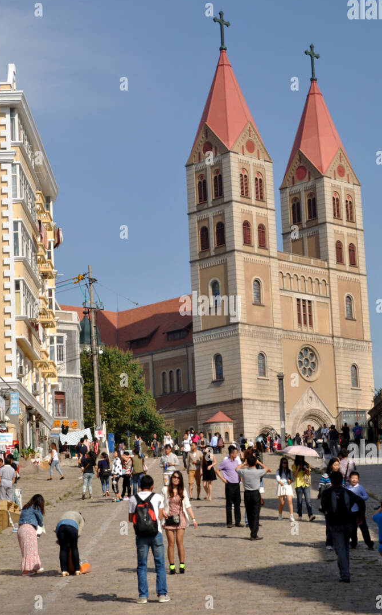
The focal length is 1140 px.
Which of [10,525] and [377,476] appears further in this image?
[377,476]

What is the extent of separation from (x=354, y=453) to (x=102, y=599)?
3456cm

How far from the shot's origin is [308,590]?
14887 mm

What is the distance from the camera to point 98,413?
172 ft

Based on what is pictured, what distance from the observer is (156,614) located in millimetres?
13267

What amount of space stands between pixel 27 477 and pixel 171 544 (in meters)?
23.7

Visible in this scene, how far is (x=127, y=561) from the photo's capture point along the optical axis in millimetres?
18914

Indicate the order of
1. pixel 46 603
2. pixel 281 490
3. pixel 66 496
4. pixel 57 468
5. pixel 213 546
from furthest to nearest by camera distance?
pixel 57 468
pixel 66 496
pixel 281 490
pixel 213 546
pixel 46 603

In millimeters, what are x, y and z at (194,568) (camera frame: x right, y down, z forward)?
(52, 4026, 17431)

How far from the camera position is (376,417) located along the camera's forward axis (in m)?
71.5

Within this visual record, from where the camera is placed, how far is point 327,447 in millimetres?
46481

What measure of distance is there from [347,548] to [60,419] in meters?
60.9

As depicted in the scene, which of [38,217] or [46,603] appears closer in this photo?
[46,603]

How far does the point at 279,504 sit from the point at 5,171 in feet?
94.8

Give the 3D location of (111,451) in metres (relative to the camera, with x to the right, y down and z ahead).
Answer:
(-3.84, 7.01, 55.05)

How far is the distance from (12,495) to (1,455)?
9.20 metres

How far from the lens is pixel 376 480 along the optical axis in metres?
32.5

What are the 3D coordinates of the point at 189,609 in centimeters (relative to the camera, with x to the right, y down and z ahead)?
(-2, 363, 1360)

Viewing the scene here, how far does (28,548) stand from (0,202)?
3277cm

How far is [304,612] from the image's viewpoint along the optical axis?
13098mm

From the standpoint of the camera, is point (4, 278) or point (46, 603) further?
point (4, 278)

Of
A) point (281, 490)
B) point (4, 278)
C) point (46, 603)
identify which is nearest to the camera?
point (46, 603)

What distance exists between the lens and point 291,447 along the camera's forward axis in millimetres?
25619
